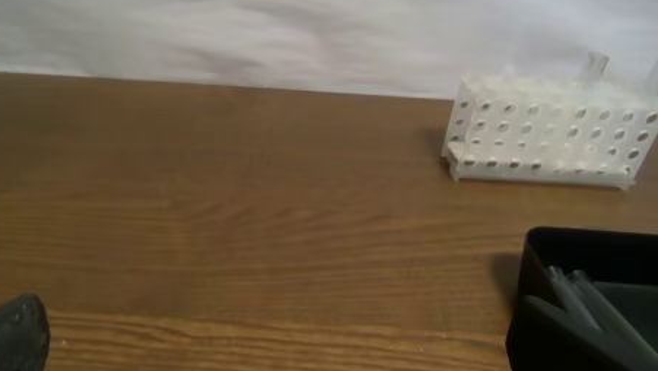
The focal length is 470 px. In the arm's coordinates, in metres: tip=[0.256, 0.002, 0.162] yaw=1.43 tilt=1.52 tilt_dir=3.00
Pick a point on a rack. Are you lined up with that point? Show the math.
Rack: pixel (555, 126)
Where the gripper would land if it went straight down: below the image
Gap right in the image ≈ 0.255 m
Gap up in the image ≈ 0.331 m
Image right, in the arm's axes = (cos(yaw), sin(yaw)) = (cos(1.43), sin(1.43)) = (0.140, 0.990)
Image up, in the arm's axes = (-sin(yaw), cos(yaw)) = (-0.990, 0.140)
Move = gap right × image right + gap up × image up = 0.255 × (0.140, 0.990) + 0.331 × (-0.990, 0.140) = (-0.292, 0.299) m
Target = tip + move = (0.256, 0.002) + (-0.292, 0.299) = (-0.036, 0.301) m
Length of the move = √((-0.292)² + 0.299²) = 0.418 m
Lined up (within 0.02 m)? 0.418 ≥ 0.02, so no
